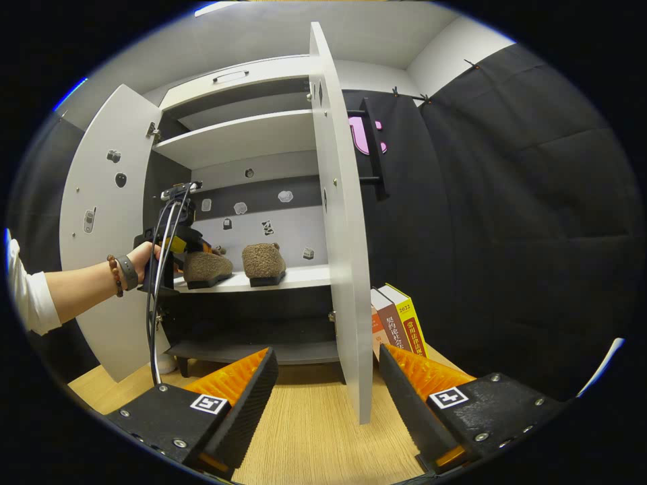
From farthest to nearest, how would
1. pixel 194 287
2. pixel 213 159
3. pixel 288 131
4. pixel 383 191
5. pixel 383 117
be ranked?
pixel 383 117 > pixel 213 159 > pixel 288 131 > pixel 194 287 > pixel 383 191

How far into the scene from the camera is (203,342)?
1.599ft

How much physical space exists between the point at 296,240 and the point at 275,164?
311 millimetres

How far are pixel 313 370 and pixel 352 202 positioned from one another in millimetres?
593

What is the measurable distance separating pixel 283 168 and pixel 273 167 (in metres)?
0.034

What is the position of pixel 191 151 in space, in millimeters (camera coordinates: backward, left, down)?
(-518, 409, -327)

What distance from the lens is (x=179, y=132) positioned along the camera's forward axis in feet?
1.742

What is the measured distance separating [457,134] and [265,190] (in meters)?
0.879

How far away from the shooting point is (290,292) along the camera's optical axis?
663 mm

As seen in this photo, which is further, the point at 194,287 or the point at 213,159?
the point at 213,159

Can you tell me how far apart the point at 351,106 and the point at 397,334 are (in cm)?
112.4

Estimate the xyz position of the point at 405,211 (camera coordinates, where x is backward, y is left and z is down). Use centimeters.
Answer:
(-86.3, -35.0, -15.3)

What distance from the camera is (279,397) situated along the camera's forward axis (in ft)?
1.330

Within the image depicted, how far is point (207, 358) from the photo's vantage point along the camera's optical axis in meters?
0.417

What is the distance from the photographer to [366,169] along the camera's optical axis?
0.889 m

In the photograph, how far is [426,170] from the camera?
85.7 cm

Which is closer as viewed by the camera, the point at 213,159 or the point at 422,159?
the point at 213,159

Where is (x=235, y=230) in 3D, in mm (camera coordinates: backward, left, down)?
(-688, 300, -47)

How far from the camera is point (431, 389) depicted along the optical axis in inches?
2.90

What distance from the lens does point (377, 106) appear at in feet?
2.899

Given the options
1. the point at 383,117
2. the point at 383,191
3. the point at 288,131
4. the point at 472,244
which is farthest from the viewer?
the point at 383,117

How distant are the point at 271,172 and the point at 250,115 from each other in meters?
0.262

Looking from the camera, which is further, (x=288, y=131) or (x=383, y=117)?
(x=383, y=117)
